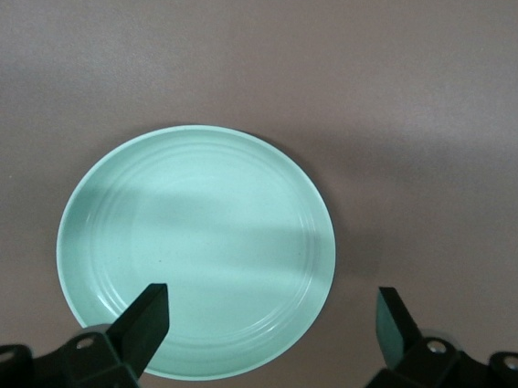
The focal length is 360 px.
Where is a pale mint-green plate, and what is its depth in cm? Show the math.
Position in the image: (204, 210)
Edge pixels: (88, 172), (308, 328)
Apparent span = sqrt((308 - 88)**2 + (328 - 172)**2) = 270 px
Actual span ~ 19.8 cm
Depth = focal length * actual span / apparent span = 360 * 19.8 / 270 = 26.4 cm
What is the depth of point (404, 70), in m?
0.277
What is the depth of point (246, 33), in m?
0.259
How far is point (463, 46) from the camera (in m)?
0.279
